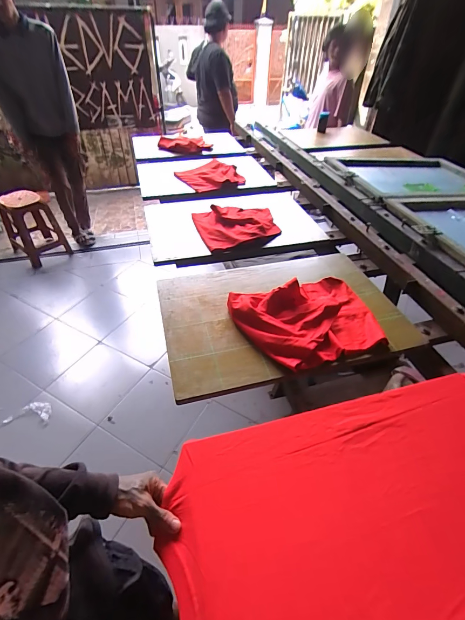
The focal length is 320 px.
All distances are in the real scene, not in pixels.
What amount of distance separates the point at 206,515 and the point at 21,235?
2.286 meters

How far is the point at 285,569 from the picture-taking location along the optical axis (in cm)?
44.2

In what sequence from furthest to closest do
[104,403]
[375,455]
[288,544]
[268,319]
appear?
[104,403]
[268,319]
[375,455]
[288,544]

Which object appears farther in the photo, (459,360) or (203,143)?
(203,143)

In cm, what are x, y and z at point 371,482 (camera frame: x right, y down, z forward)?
(22.8, 28.4, 52.1)

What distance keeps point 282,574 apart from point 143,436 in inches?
47.32

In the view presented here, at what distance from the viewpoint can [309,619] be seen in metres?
0.401

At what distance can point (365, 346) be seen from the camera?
28.26 inches

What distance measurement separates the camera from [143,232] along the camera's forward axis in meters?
2.445

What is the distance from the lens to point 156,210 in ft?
3.858

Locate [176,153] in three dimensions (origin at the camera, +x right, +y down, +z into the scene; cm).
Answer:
(-28.6, -79.2, 161.0)

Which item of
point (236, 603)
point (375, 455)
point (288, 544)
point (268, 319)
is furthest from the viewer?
point (268, 319)

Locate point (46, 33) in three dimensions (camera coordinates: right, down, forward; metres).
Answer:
(-0.868, -1.288, 1.479)

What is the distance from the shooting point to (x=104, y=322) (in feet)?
6.366

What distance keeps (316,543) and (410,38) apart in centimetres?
242.4

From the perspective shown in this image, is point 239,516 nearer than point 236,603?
No

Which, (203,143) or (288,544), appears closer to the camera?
(288,544)

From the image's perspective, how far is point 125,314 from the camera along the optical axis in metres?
1.968

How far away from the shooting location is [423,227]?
3.151 ft

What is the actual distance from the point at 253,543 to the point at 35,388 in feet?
4.800

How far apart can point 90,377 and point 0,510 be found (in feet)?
4.991

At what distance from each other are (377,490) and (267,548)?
0.198m

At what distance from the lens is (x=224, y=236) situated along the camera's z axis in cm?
101.9
